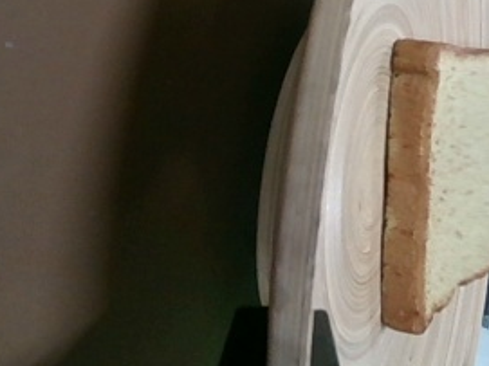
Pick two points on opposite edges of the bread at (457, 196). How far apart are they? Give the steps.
True span ≈ 9.3 cm
Edges: (451, 297), (466, 48)
Apparent span = √((466 − 451)² + (297 − 48)²) = 249 px
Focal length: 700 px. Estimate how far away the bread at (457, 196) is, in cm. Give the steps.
Depth = focal length × true span / apparent span = 700 × 9.3 / 249 = 26.1 cm
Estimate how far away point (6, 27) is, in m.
0.111
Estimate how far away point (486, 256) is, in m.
0.273
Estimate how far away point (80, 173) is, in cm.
13.3
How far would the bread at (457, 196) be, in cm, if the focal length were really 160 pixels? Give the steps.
Depth = focal length × true span / apparent span = 160 × 9.3 / 249 = 6.0 cm
